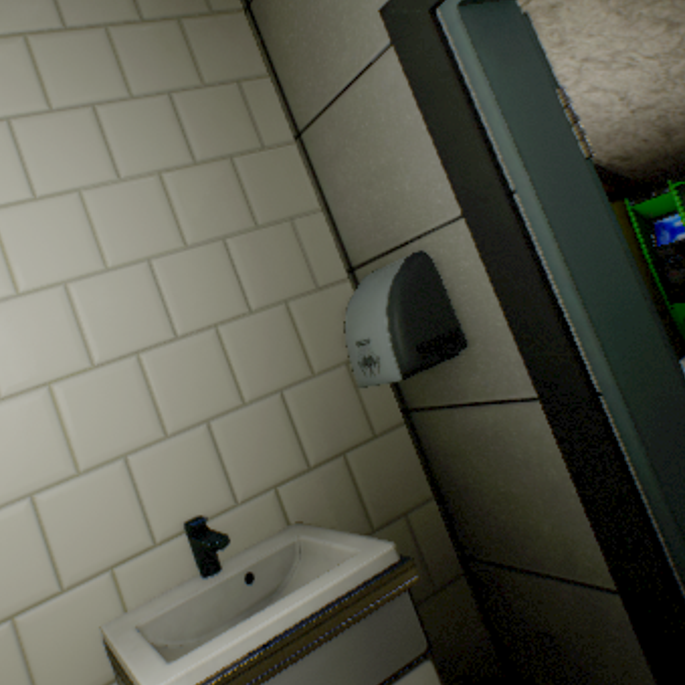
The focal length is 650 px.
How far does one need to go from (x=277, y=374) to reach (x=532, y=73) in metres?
1.06

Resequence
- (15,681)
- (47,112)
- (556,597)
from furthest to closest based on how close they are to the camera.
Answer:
(556,597) → (47,112) → (15,681)

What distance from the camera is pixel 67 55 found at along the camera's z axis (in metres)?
1.78

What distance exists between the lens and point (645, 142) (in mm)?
6542

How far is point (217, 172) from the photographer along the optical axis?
197 cm

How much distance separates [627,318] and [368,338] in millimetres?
617

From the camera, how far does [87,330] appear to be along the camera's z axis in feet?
5.58

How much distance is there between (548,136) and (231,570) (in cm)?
132

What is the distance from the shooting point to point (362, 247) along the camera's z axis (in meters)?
2.05

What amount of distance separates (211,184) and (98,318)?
555 millimetres

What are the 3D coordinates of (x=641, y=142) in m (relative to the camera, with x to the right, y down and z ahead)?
(2.84, -1.97, 6.54)

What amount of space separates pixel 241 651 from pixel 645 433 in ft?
3.15

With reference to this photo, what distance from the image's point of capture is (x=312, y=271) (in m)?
2.09

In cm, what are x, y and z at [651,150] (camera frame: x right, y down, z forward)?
(298, -193, 666)

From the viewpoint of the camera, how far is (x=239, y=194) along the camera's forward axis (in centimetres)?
200

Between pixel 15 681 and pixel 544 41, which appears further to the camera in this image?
pixel 544 41

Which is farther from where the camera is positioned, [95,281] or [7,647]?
[95,281]

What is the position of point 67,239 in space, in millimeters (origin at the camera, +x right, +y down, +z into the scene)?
(-772, -291, 1706)

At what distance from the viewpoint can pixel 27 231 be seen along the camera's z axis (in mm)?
1653

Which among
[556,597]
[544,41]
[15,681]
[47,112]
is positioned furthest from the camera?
[544,41]

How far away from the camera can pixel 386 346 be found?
1740 millimetres

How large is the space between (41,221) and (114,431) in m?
0.61

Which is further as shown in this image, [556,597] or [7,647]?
[556,597]
